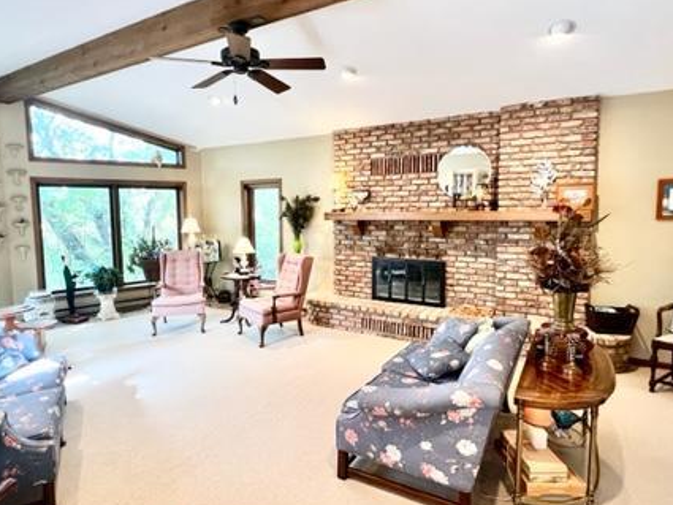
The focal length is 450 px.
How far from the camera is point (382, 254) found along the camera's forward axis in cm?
600

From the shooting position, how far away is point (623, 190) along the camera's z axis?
4.49 meters

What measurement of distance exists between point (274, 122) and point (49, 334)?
4013mm

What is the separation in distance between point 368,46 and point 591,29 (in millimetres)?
1722

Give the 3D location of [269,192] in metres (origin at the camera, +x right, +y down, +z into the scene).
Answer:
(-1.06, -0.95, 7.13)

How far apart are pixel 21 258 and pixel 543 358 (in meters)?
6.21

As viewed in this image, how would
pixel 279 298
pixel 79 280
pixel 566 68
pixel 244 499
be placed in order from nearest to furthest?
pixel 244 499 → pixel 566 68 → pixel 279 298 → pixel 79 280

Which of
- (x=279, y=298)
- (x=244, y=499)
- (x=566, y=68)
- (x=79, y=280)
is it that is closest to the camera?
(x=244, y=499)

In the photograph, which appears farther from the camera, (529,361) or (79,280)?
(79,280)

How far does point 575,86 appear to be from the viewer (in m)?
4.37

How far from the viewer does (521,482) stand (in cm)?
236

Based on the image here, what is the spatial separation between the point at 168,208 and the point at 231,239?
3.93 ft

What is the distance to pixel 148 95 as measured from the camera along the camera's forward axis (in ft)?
18.7

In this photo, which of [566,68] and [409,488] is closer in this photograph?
[409,488]

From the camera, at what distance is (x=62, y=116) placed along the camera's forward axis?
246 inches

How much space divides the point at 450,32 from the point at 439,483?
3.24 metres

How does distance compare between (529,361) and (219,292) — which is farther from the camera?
(219,292)

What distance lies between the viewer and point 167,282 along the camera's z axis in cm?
610

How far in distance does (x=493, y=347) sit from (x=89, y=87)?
563 centimetres

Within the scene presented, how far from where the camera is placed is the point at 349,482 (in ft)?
8.88

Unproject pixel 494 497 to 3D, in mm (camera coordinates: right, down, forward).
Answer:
(867, 1351, 2553)

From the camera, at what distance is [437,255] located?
5.61 metres

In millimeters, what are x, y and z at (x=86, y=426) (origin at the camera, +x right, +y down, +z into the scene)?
(-1870, 1297, 3340)
